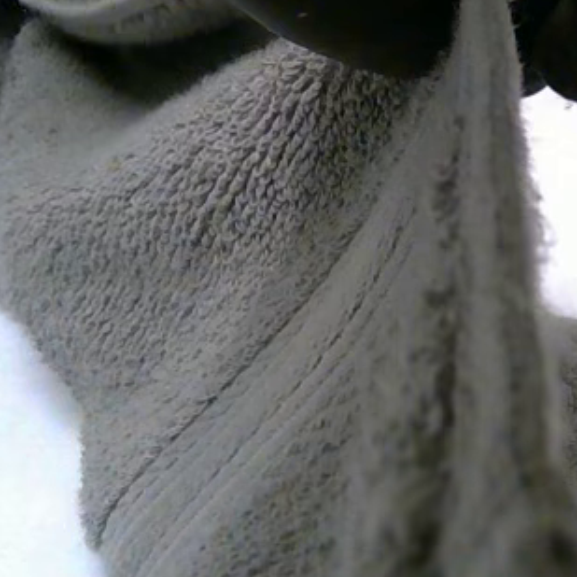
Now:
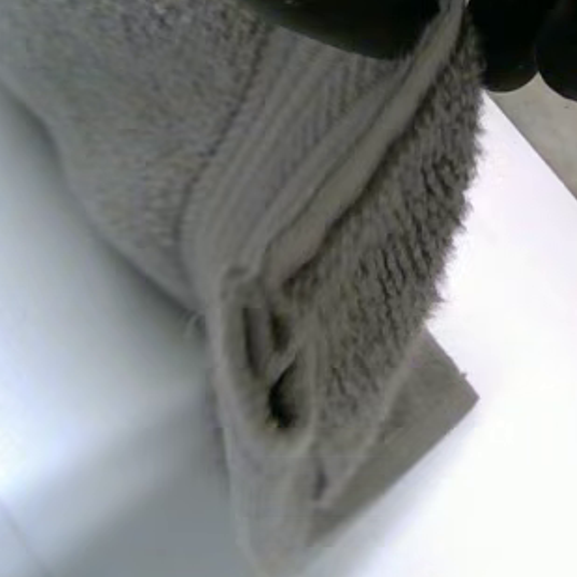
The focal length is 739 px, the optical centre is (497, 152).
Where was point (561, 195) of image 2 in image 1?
out of view
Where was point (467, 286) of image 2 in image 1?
out of view
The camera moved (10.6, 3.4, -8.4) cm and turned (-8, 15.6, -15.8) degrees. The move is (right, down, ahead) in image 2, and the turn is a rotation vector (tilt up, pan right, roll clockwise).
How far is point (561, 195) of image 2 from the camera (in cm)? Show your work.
Same point in image 1: out of view, so can't triangulate
Estimated depth ~ 70.1 cm
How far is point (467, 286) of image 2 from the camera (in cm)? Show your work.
Same point in image 1: out of view, so can't triangulate
Estimated depth ~ 51.7 cm
